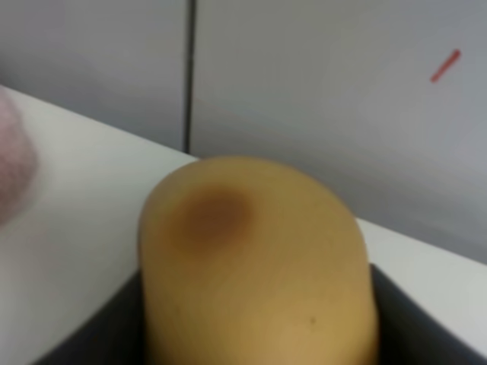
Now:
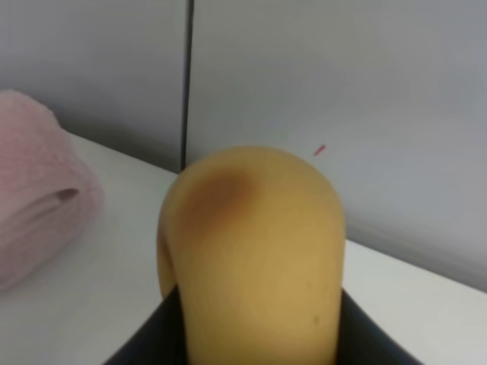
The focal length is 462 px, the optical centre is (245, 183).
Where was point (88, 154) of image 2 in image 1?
[40, 107]
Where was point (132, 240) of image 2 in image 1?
[105, 239]
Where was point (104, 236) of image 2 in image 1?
[55, 230]
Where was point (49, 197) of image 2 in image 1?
out of view
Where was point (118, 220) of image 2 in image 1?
[82, 206]
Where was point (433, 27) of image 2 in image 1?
out of view
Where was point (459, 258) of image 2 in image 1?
out of view
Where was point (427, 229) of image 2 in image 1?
out of view
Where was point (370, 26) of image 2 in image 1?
out of view
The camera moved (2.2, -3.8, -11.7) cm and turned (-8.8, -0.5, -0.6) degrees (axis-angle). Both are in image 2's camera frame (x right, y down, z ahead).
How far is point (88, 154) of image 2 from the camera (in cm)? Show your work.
Match in image 1: (40, 107)
Lens distortion: small
Without the rotation = (40, 107) rotated by (8.8, 0.5, 0.6) degrees = (38, 30)
Shift in y = 30 − 154 = -124 px
Pixels from centre = 30 − 183 = -153 px
Depth = (focal length × move down − pixels from centre × move ahead) ÷ shift = (462 × (-3.8) − (-153) × (-11.7)) ÷ (-124) = (-1755.6 − 1790.1) ÷ (-124) = -3545.7 ÷ (-124) = 28.6 cm
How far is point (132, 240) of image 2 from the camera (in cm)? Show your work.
Match in image 1: (105, 239)
Lens distortion: small
Without the rotation = (105, 239) rotated by (8.8, 0.5, 0.6) degrees = (110, 166)
Shift in y = 166 − 240 = -74 px
Pixels from centre = 166 − 183 = -17 px
Depth = (focal length × move down − pixels from centre × move ahead) ÷ shift = (462 × (-3.8) − (-17) × (-11.7)) ÷ (-74) = (-1755.6 − 198.9) ÷ (-74) = -1954.5 ÷ (-74) = 26.4 cm
